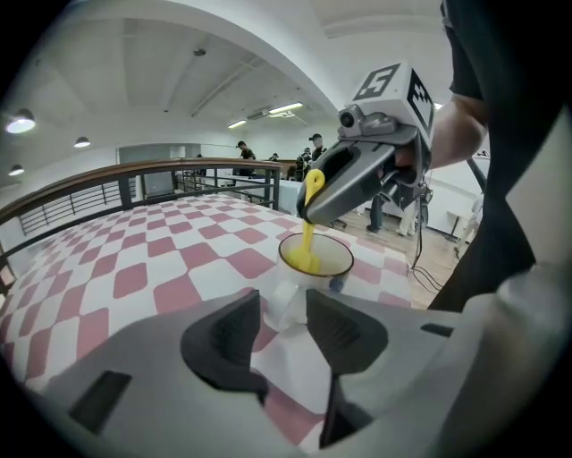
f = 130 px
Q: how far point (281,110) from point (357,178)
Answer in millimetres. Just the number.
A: 4677
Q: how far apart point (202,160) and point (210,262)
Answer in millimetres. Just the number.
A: 837
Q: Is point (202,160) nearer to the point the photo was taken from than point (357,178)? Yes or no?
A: no
